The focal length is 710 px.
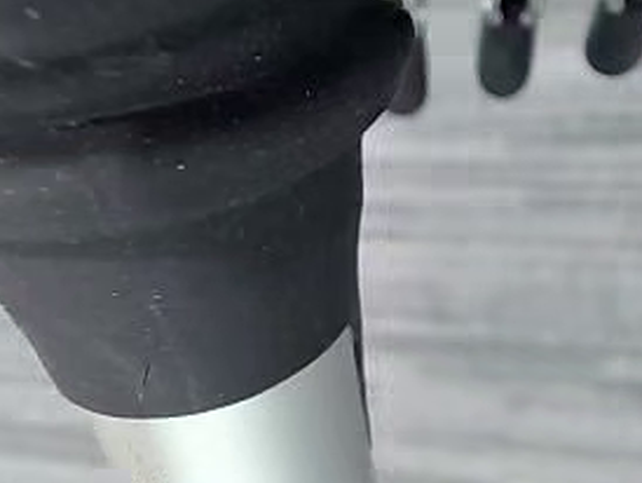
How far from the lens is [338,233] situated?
0.242ft

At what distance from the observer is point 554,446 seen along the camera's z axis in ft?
1.896

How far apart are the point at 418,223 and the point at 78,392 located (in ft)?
1.820

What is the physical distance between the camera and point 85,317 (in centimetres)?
6.9

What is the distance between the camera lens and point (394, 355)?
2.064 ft

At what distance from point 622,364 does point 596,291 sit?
6.3 cm

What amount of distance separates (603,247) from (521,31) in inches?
16.67

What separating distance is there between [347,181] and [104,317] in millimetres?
25

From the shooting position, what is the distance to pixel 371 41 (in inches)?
2.62

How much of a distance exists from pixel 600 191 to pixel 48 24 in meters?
0.569

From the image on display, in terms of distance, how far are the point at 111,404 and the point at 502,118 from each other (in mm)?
558

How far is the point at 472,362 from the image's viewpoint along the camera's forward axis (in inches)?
23.70

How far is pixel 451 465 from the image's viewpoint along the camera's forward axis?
2.004 ft

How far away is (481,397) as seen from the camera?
23.61 inches

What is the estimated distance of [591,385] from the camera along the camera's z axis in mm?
565

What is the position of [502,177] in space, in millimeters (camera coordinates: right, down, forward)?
(156, -55, 592)

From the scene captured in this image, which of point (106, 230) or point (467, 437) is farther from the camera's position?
point (467, 437)

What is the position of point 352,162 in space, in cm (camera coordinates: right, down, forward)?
(0.3, -0.8, 7.3)

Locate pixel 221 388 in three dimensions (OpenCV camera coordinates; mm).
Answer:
(-9, 14, 73)
